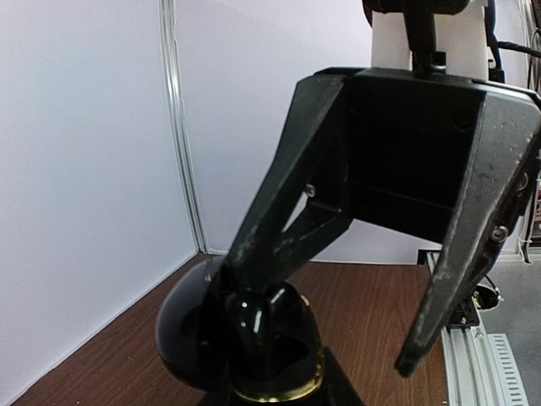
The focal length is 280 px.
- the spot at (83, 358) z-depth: 18 in
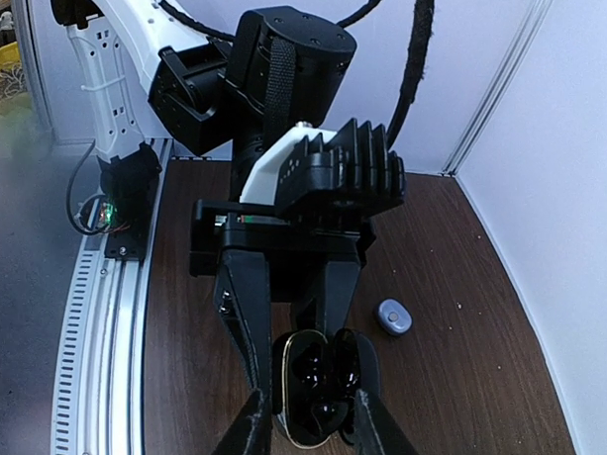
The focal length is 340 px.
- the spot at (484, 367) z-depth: 19 in
